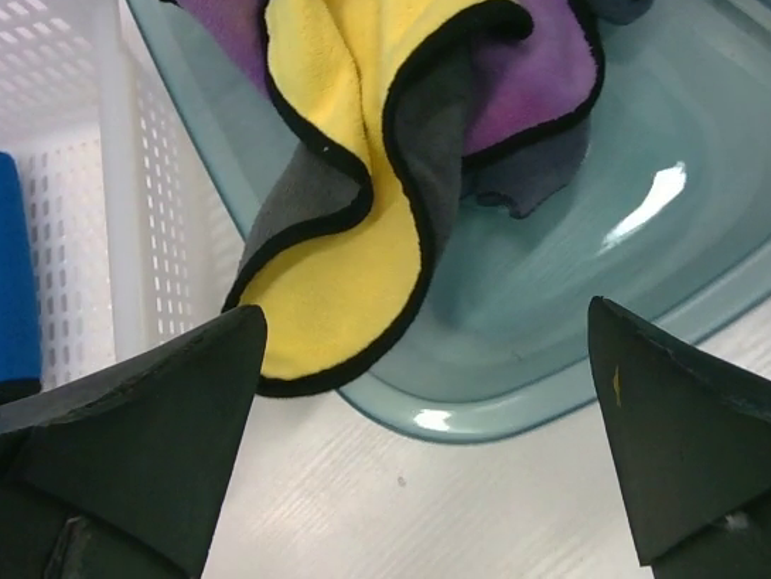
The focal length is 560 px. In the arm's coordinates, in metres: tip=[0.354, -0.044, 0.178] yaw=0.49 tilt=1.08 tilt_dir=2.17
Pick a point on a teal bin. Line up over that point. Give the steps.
Teal bin: at (732, 164)
Spot straight below the gripper: (491, 333)
Offset right in the image: about 0.128 m
Offset up in the image: about 0.086 m
Image right, in the arm's axes = (cos(yaw), sin(yaw)) = (cos(0.49), sin(0.49)) = (0.882, 0.471)
Image up, in the arm's axes = (-sin(yaw), cos(yaw)) = (-0.471, 0.882)
Move = offset right * image right + offset up * image up = 0.128 * (0.882, 0.471) + 0.086 * (-0.471, 0.882) = (0.072, 0.136) m
New position = tip + move = (0.354, -0.044) + (0.072, 0.136) = (0.426, 0.092) m
Distance to move = sqrt(0.072^2 + 0.136^2) = 0.154 m
Lined up already (within 0.02 m)? 0.154 >= 0.02, so no
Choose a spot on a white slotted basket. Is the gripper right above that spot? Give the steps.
White slotted basket: at (135, 239)
Spot straight below the gripper: (491, 333)
Offset right in the image: about -0.135 m
Offset up in the image: about 0.037 m
Image right, in the arm's axes = (cos(yaw), sin(yaw)) = (cos(0.49), sin(0.49)) = (0.882, 0.471)
Image up, in the arm's axes = (-sin(yaw), cos(yaw)) = (-0.471, 0.882)
Move = offset right * image right + offset up * image up = -0.135 * (0.882, 0.471) + 0.037 * (-0.471, 0.882) = (-0.136, -0.031) m
New position = tip + move = (0.354, -0.044) + (-0.136, -0.031) = (0.218, -0.075) m
Distance to move = sqrt((-0.136)^2 + (-0.031)^2) = 0.139 m
Lined up (within 0.02 m)? 0.139 >= 0.02, so no
